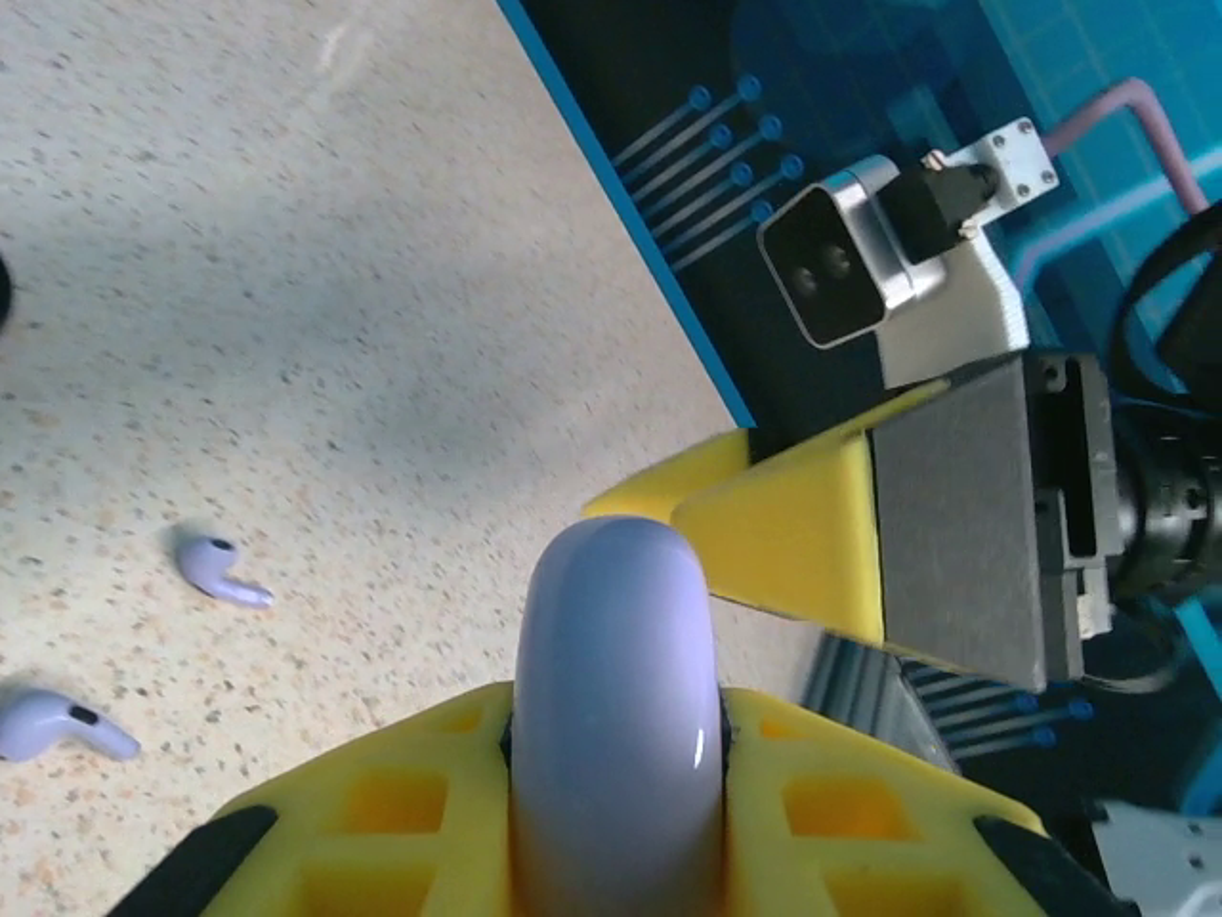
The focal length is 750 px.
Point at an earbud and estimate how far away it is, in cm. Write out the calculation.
Position in the image: (205, 558)
Edge pixels: (214, 597), (236, 553)
Apparent span = √((236 - 214)² + (597 - 553)²) = 49 px
True span ≈ 1.6 cm
Depth = focal length · true span / apparent span = 750 · 1.6 / 49 = 24.5 cm
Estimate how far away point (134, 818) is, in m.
0.193
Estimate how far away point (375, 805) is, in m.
0.069
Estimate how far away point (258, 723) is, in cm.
22.7
